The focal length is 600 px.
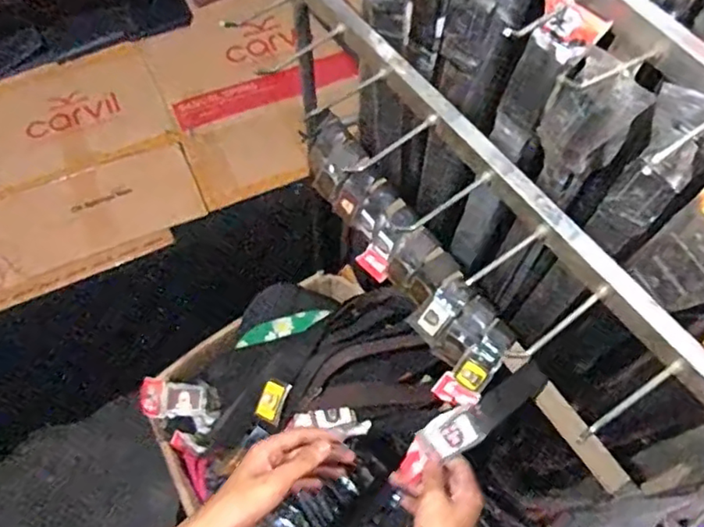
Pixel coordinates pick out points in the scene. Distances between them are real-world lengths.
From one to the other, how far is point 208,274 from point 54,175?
0.32m

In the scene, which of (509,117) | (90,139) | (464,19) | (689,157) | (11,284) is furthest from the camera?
(90,139)

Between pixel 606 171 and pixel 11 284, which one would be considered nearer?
pixel 606 171

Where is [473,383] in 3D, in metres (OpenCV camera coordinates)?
(0.152, 0.150, 0.752)

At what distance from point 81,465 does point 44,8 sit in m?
0.89

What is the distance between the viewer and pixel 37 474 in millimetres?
1241

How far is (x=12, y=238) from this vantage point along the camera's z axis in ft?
3.38

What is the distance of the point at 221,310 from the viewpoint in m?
1.15

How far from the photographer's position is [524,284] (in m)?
0.73

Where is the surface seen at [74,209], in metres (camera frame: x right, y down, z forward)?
(-0.486, -0.095, 1.054)

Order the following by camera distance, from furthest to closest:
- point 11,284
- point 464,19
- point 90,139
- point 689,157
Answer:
point 90,139
point 11,284
point 464,19
point 689,157

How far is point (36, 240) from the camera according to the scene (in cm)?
103.1

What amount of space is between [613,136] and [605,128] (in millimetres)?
14

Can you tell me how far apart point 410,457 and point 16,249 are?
0.78m

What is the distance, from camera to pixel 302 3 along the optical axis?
0.64m

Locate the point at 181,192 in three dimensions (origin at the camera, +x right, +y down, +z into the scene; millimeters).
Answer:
(-303, -125, 1069)

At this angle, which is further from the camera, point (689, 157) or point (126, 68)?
point (126, 68)

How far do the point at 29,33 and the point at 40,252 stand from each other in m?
0.42

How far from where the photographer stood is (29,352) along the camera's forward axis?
3.538 ft

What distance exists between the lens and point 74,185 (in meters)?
1.08

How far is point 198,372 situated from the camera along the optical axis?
2.858 ft

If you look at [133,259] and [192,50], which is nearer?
[133,259]

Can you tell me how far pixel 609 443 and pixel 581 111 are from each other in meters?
0.52
